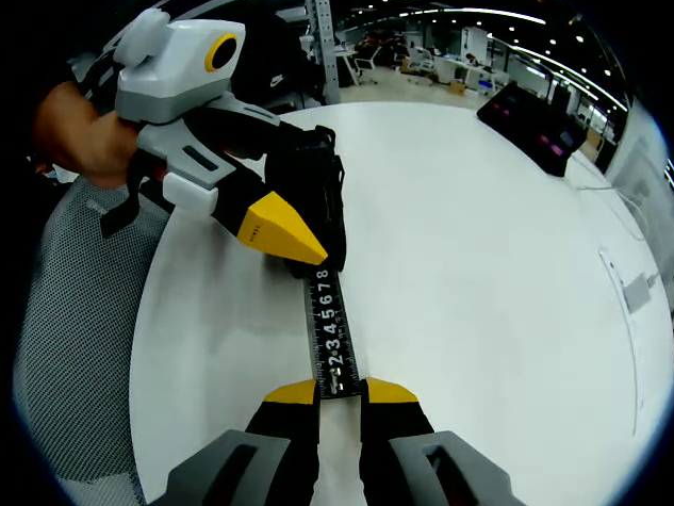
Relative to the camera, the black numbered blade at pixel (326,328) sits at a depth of 0.12 meters.
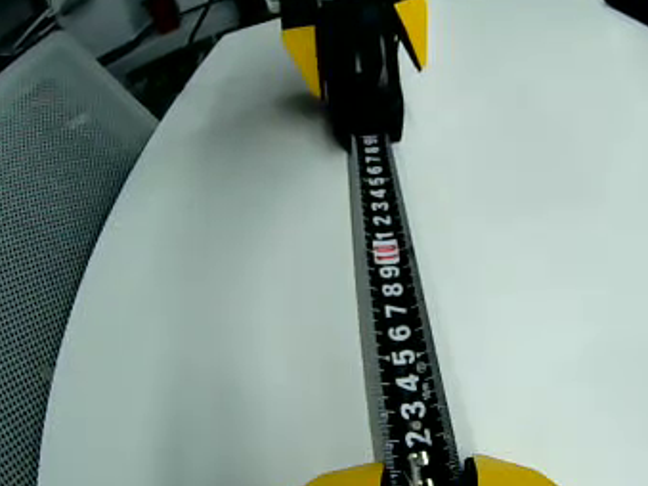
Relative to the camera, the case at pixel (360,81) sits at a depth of 0.23 meters.
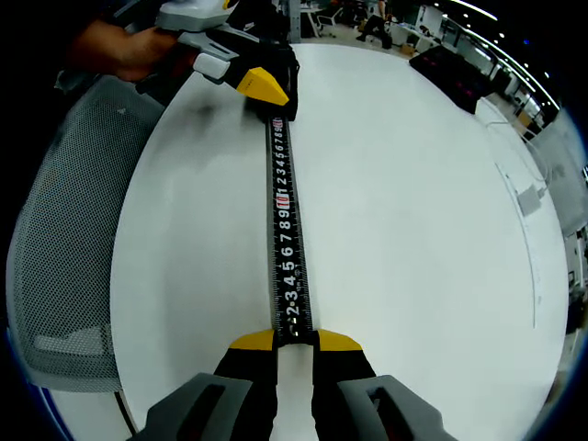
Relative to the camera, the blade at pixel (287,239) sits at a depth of 0.13 meters.
